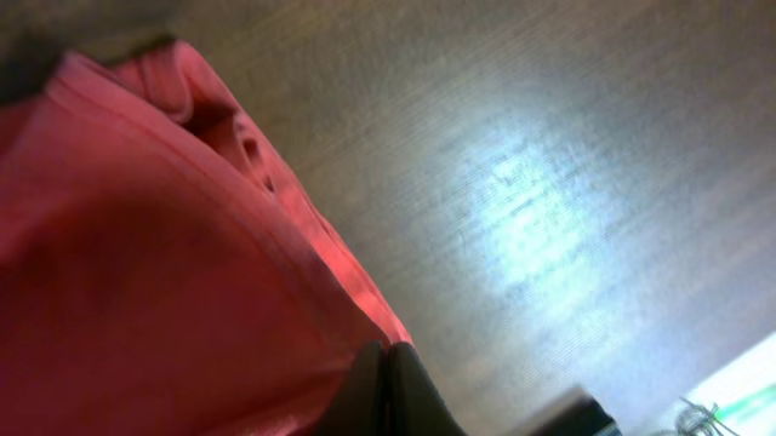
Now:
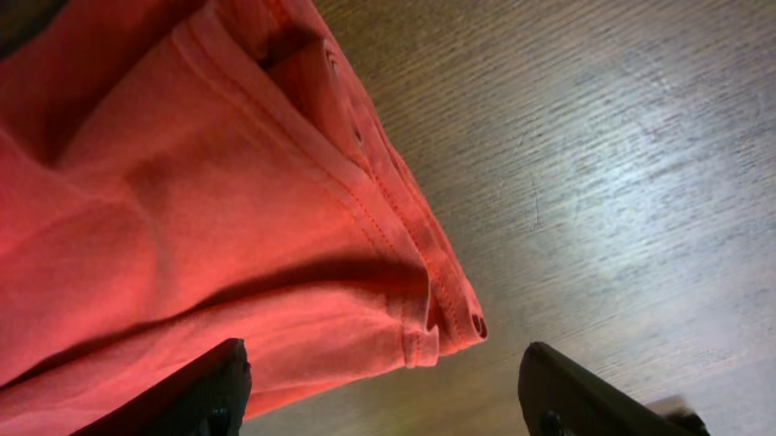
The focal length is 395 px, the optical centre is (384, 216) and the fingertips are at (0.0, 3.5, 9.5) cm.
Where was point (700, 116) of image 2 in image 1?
[533, 164]
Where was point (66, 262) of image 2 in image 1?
out of view
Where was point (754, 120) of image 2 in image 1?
[571, 163]
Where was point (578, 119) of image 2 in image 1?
[448, 175]
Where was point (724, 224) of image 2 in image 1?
[572, 241]
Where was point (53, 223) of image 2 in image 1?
out of view
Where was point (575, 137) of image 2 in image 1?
[448, 189]
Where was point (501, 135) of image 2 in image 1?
[392, 194]
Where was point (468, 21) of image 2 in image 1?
[351, 112]
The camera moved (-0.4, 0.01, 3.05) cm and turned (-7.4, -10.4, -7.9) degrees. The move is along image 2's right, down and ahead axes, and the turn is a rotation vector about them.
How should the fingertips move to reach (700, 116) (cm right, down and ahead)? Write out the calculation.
Same point in image 1: (533, 164)
Lens distortion: small
Corrected for the turn = (533, 164) rotated by (7.4, 10.4, 7.9) degrees = (637, 132)
Disparity in x = 637 - 700 = -63 px
Pixels from centre = 637 - 384 = 253 px
Depth = (focal length * move right - pixels from centre * move ahead) / disparity = (395 * (-0.4) - 253 * 3.05) / (-63) = (-158 - 771.65) / (-63) = -929.65 / (-63) = 14.8 cm
Right of the camera ≈ 12.0 cm
Down from the camera ≈ -3.8 cm
From the fingertips = (right, down, depth) - fingertips = (12.0, -3.8, 14.8) - (0.0, 3.5, 9.5) = (12.0, -7.3, 5.3) cm
Would closing now pinch that exact spot? no
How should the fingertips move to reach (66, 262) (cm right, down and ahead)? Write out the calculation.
Same point in image 1: out of view, so can't triangulate
Depth ≈ 16.5 cm
Right of the camera ≈ -13.5 cm
Down from the camera ≈ 1.9 cm
From the fingertips = (right, down, depth) - fingertips = (-13.5, 1.9, 16.5) - (0.0, 3.5, 9.5) = (-13.5, -1.6, 7.0) cm
Would closing now pinch that exact spot? no
